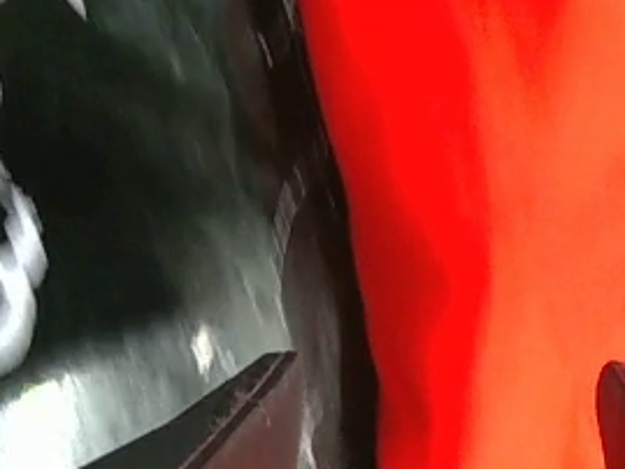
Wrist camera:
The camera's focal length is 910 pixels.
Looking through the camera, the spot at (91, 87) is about 0.143 m away.
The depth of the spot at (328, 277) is 0.175 m.
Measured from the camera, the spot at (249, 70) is 0.154 m away.
